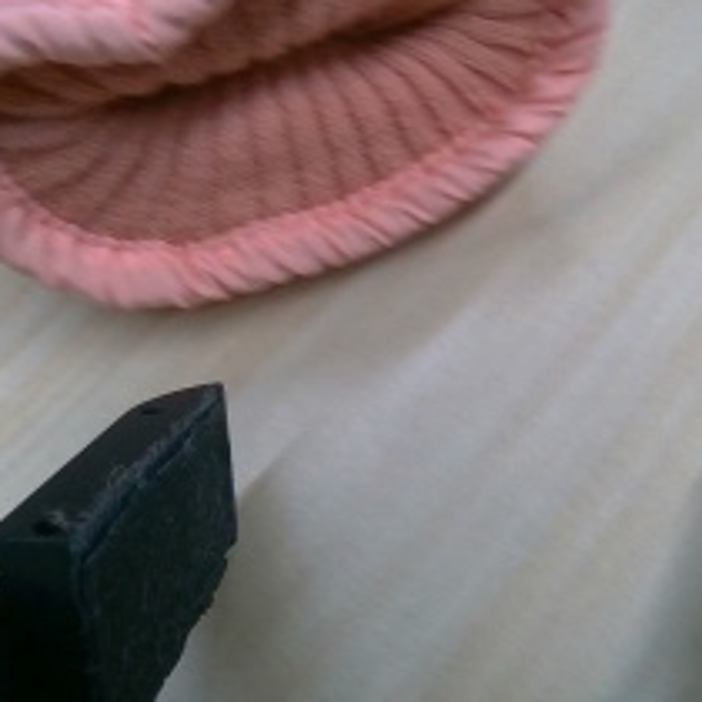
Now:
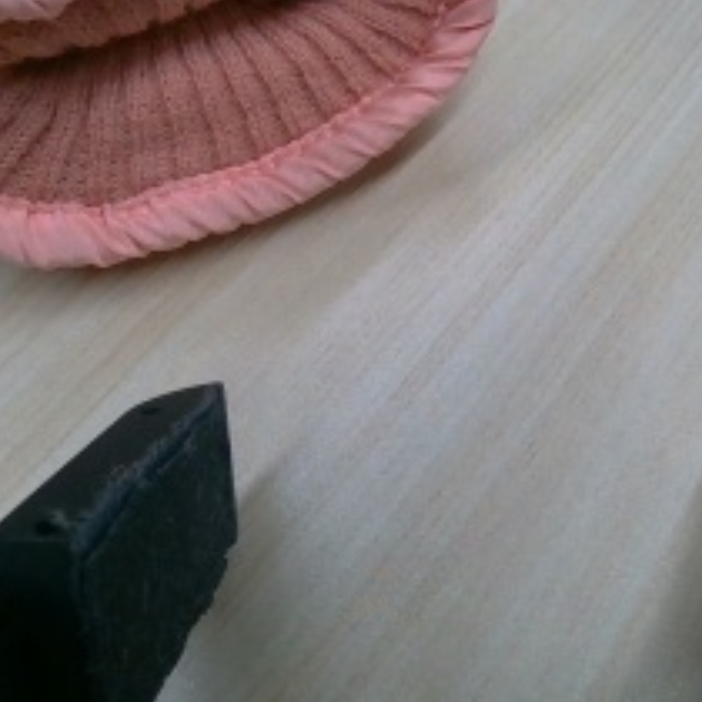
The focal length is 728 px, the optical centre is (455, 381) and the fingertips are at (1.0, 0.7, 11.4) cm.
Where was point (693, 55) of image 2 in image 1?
out of view
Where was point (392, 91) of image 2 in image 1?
[487, 134]
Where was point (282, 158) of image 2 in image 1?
[370, 200]
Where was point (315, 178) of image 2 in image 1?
[404, 221]
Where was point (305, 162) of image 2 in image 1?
[394, 204]
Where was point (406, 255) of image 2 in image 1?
[489, 299]
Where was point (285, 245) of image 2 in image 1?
[367, 288]
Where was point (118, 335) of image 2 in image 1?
[194, 376]
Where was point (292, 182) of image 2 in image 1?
[380, 224]
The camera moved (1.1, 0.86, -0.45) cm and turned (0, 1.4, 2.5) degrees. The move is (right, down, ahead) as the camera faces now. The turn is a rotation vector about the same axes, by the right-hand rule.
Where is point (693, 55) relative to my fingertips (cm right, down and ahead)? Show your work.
In image 1: out of view, so can't triangulate
Depth by eye ≈ 15.2 cm
Right of the camera = (x - centre x) * depth / focal length = (693 - 455) * 15.2 / 728 = 5.0 cm
Down from the camera = (y - centre y) * depth / focal length = (55 - 381) * 15.2 / 728 = -6.8 cm
From the fingertips = (right, down, depth) - fingertips = (5.0, -6.8, 15.2) - (1.0, 0.7, 11.4) = (4.0, -7.5, 3.8) cm
Is that point where the fingertips would close? no
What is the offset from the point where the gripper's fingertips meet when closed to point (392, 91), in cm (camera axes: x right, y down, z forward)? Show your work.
In image 1: (487, 134)
Lens distortion: small
Without the rotation = (487, 134) rotated by (0, -1.4, -2.5) degrees = (458, 133)
Parallax in x = 458 - 392 = 66 px
Pixels from centre = 458 - 455 = 3 px
Depth = (focal length * move right - pixels from centre * move ahead) / parallax = (728 * 1.1 - 3 * (-0.45)) / 66 = (800.8 - (-1.35)) / 66 = 802.15 / 66 = 12.2 cm
Right of the camera = (x - centre x) * depth / focal length = (392 - 455) * 12.2 / 728 = -1.1 cm
Down from the camera = (y - centre y) * depth / focal length = (91 - 381) * 12.2 / 728 = -4.9 cm
From the fingertips = (right, down, depth) - fingertips = (-1.1, -4.9, 12.2) - (1.0, 0.7, 11.4) = (-2.1, -5.6, 0.8) cm
Is that point where the fingertips would close? no
